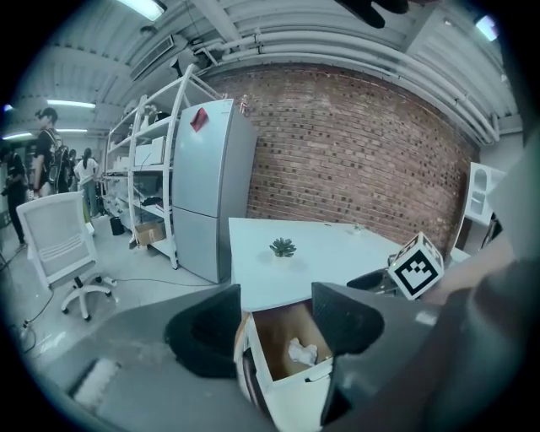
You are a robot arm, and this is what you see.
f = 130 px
Input: Could you work out the distance between the spot at pixel (252, 268) and the spot at pixel (273, 336) (cm)? Tell me briefly.
Output: About 27 cm.
Input: Check whether the distance from the camera to the spot at pixel (357, 190) is below 70 cm.
Output: No
Input: I'm trying to figure out if the spot at pixel (355, 269) or the spot at pixel (289, 186) is closer to the camera. Which? Tell me briefly.
Output: Going with the spot at pixel (355, 269).
Input: Between the spot at pixel (389, 215) and the spot at pixel (252, 268), which is at greater depth? Tell me briefly.
Output: The spot at pixel (389, 215) is the farther one.
Input: What's the camera's distance to the spot at pixel (215, 179) (cm)? Tell me briefly.
Output: That's 78 cm.
Input: If I drew a straight line from the spot at pixel (289, 186) to the spot at pixel (357, 190), how long would it be (cm)? Tell me briefly.
Output: Approximately 67 cm.
Input: Give the depth of the spot at pixel (273, 336) relative to the camera. I need it in cm. Tell me briefly.
Output: It's roughly 35 cm from the lens.
